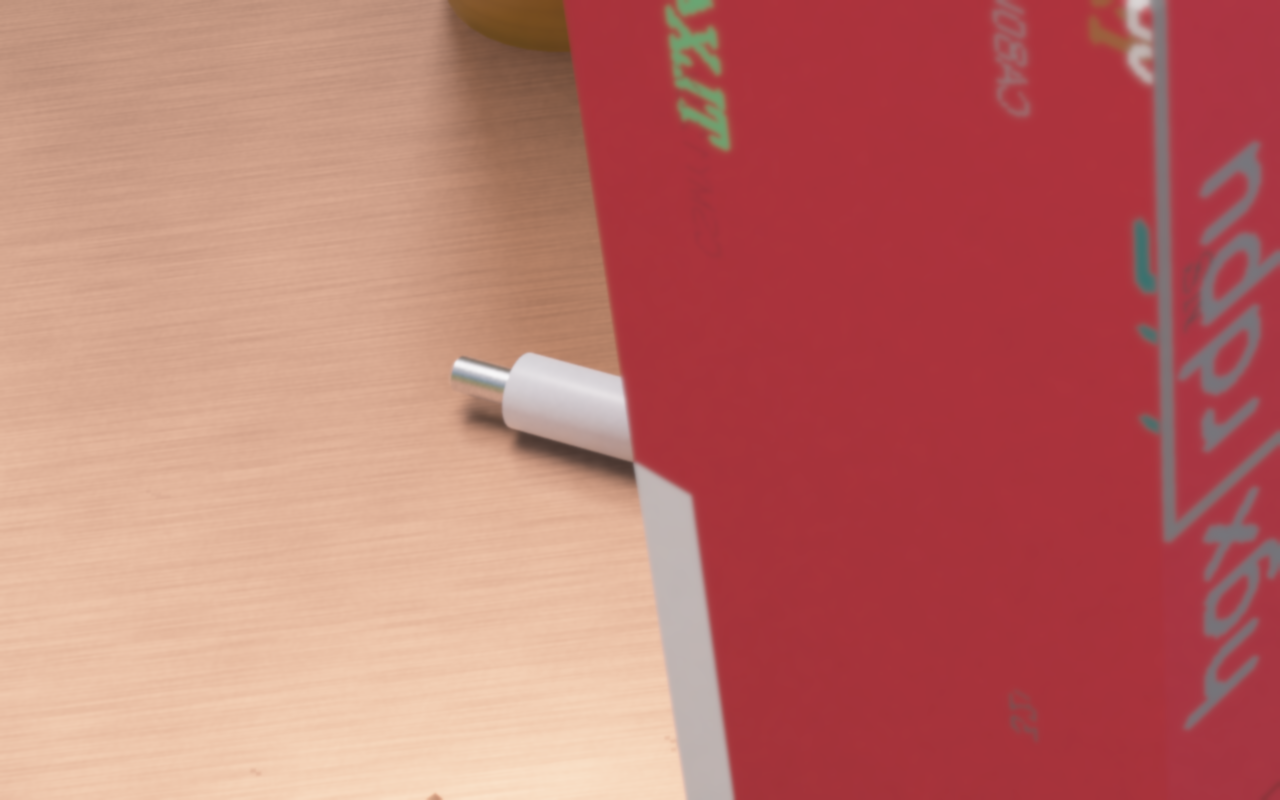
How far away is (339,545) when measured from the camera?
54.0 cm

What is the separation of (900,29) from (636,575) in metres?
0.234

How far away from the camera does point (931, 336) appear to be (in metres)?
0.325

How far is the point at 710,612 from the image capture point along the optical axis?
0.381m

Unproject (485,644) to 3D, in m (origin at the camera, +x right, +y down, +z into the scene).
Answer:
(-0.021, 0.033, 0.523)

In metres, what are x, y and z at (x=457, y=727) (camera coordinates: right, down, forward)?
(-0.024, 0.044, 0.513)

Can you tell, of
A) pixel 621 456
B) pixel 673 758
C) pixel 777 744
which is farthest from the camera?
pixel 621 456

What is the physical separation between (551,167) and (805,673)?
0.762ft

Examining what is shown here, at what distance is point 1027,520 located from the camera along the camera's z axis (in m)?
0.330

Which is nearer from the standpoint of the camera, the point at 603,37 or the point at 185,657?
the point at 603,37

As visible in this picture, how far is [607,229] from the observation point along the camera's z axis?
35.3 cm

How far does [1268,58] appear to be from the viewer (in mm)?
296

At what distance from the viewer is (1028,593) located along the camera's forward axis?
337 mm

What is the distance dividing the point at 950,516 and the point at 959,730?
0.029 metres

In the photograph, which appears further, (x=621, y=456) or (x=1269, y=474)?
(x=621, y=456)

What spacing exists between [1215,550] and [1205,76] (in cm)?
5.2

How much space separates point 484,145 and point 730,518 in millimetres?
242

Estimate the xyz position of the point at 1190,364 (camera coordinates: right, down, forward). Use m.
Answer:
(0.044, -0.003, 0.308)

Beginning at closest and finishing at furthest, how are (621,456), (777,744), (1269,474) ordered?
(1269,474)
(777,744)
(621,456)

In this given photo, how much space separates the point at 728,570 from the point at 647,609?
0.152 m

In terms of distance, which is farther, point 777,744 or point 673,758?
point 673,758

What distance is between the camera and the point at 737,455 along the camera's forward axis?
0.360m

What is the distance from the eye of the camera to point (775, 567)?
36.7cm
